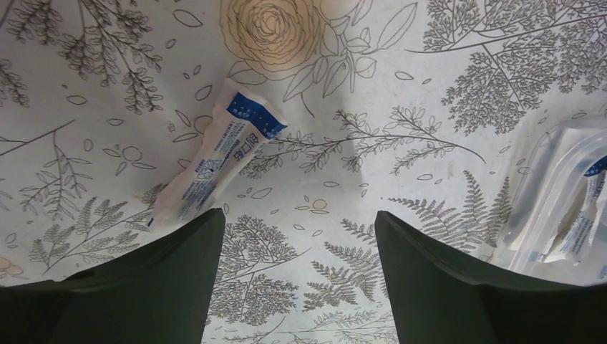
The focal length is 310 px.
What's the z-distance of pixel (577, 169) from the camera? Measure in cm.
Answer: 15.8 centimetres
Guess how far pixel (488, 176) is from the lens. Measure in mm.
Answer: 171 millimetres
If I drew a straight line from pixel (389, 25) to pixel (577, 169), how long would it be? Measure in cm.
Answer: 12.8 centimetres
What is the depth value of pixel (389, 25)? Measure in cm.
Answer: 12.0 centimetres
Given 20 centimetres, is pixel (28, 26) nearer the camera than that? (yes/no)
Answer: yes
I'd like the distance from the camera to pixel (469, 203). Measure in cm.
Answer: 18.1 centimetres
